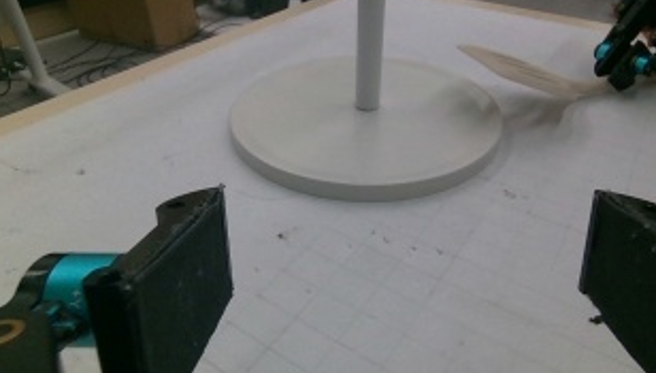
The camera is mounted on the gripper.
How much more depth does the surface at x=86, y=229 have than the surface at x=175, y=350?
(A) 42 cm
(B) 9 cm
(C) 4 cm
(D) 20 cm
Answer:
D
Which of these two is further from the camera: the surface at x=216, y=163, the surface at x=288, y=316?
(A) the surface at x=216, y=163
(B) the surface at x=288, y=316
Answer:
A
What's the distance to the surface at x=126, y=293 from the camera position?
(A) 7 cm
(B) 11 cm
Answer:
A
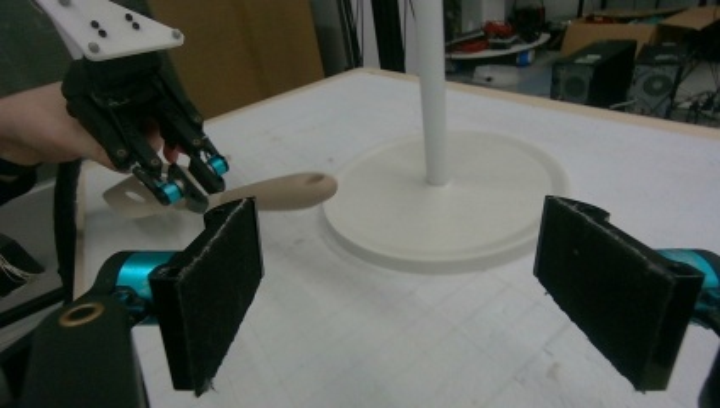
How much more depth does the surface at x=362, y=85 have than the surface at x=38, y=130?
(A) 23 cm
(B) 37 cm
Answer:
B
Which of these two is further from the camera: the surface at x=28, y=293, the surface at x=114, y=277?
(A) the surface at x=28, y=293
(B) the surface at x=114, y=277
Answer:
A
What's the distance to the surface at x=654, y=243 from the camera position?
(A) 11 cm
(B) 51 cm
(C) 5 cm
(D) 24 cm
Answer:
D
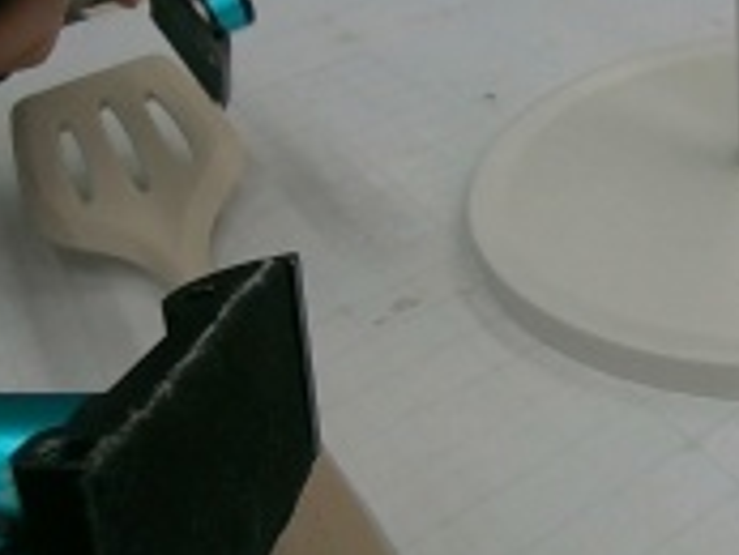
How much more depth does the surface at x=301, y=138 have than the surface at x=117, y=283?
(A) 3 cm
(B) 6 cm
Answer:
B
Which of these two is further from the camera: the surface at x=472, y=215, the surface at x=728, y=266?
(A) the surface at x=728, y=266
(B) the surface at x=472, y=215
Answer:
B
What's the distance to the surface at x=523, y=44 from the camera position?
(A) 64 cm
(B) 45 cm
Answer:
B
